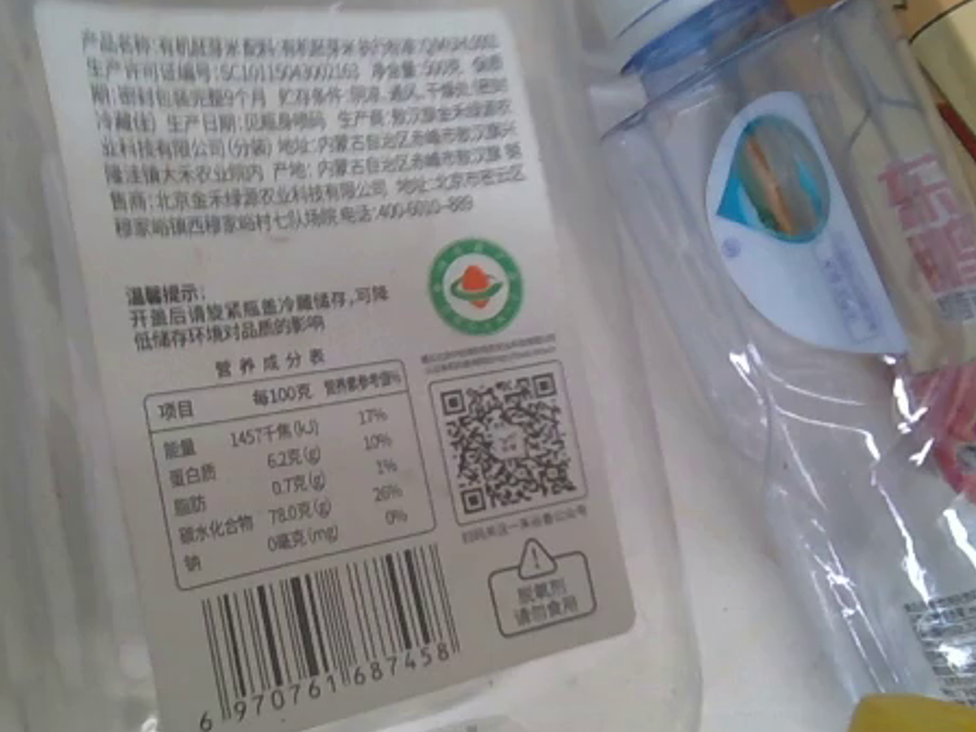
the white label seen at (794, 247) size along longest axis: 5.6cm.
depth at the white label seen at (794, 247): 18.7cm.
